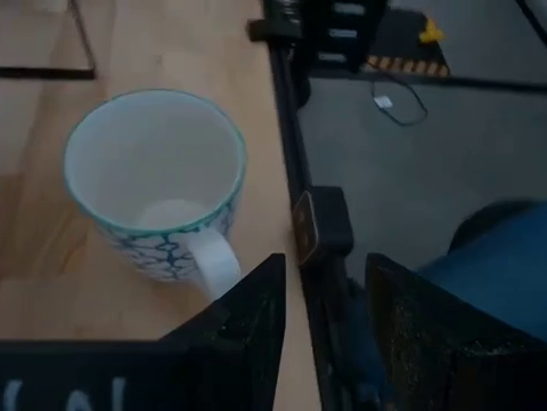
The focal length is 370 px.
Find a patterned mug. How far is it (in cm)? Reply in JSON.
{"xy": [155, 153], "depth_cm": 21.7}
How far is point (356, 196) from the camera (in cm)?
133.5
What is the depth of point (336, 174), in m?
1.368
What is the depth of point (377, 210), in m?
1.323
